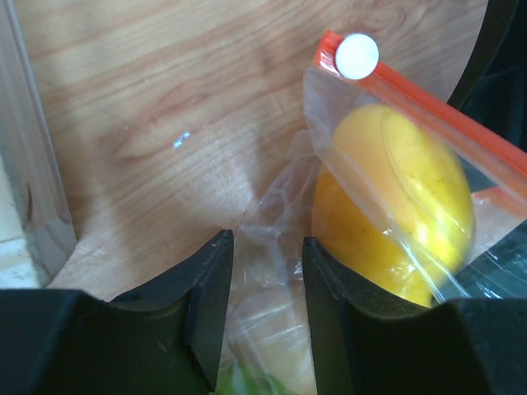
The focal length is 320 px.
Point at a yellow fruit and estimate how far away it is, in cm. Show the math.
Position in the image: (414, 174)
Opposite edges: (326, 160), (467, 248)
Size in pixels = √((467 - 326)² + (248 - 160)²) = 166 px
Real size ≈ 6.1 cm
Depth = focal length · real size / size in pixels = 320 · 6.1 / 166 = 11.8 cm
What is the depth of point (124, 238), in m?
0.138
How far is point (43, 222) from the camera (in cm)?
9.2
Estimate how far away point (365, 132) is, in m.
0.121
